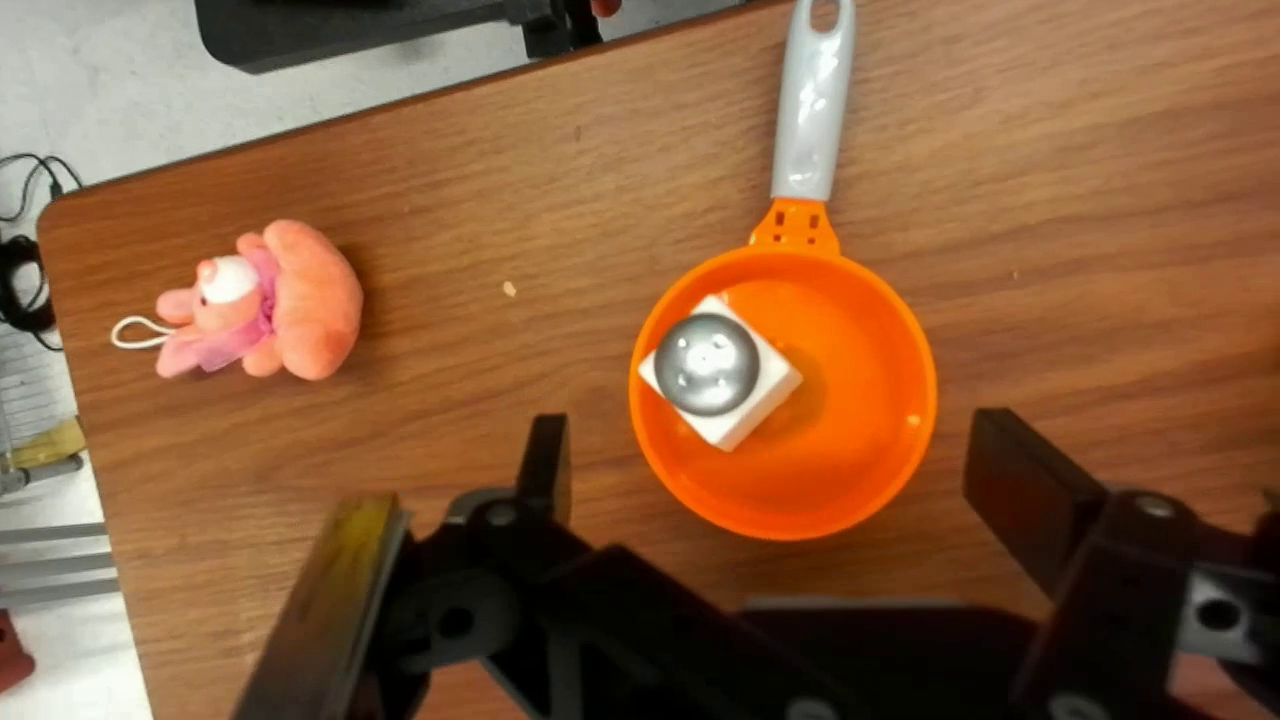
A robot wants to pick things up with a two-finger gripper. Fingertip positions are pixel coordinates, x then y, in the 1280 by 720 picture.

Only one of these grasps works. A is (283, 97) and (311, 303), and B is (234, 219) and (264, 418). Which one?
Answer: B

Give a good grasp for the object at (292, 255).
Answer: [[293, 198], [301, 401]]

